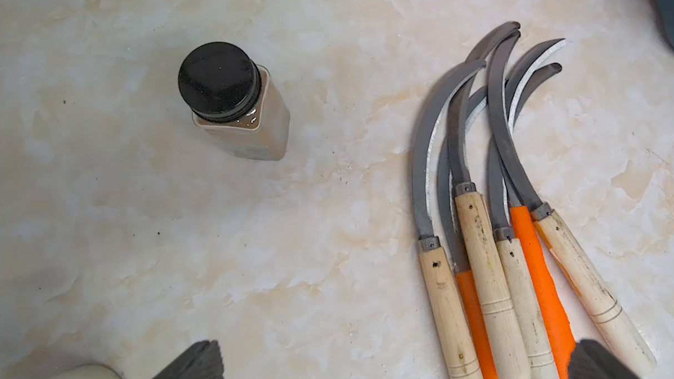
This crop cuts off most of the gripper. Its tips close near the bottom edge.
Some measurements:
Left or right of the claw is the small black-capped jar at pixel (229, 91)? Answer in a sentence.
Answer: Measured against the claw, the small black-capped jar at pixel (229, 91) lies left.
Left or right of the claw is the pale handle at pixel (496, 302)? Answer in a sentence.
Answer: Measured against the claw, the pale handle at pixel (496, 302) lies right.
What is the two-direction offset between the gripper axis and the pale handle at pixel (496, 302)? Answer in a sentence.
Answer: Aligning the claw with the pale handle at pixel (496, 302) in the gripper frame takes 2.9 in right and 4.7 in down.
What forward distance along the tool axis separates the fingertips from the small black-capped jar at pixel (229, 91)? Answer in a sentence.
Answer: Depth-wise, along the approach, the small black-capped jar at pixel (229, 91) lies in front of the fingers by 5.5 in.
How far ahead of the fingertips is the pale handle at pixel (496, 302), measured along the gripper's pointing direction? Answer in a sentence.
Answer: Moving straight along its axis, the tool tip reaches the level of the pale handle at pixel (496, 302) after 5.1 in.
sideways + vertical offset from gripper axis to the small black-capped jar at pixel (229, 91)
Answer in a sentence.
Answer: In the tool frame, pointing the fingers straight at the small black-capped jar at pixel (229, 91) calls for a shift of 3.6 in left and 0.9 in up.
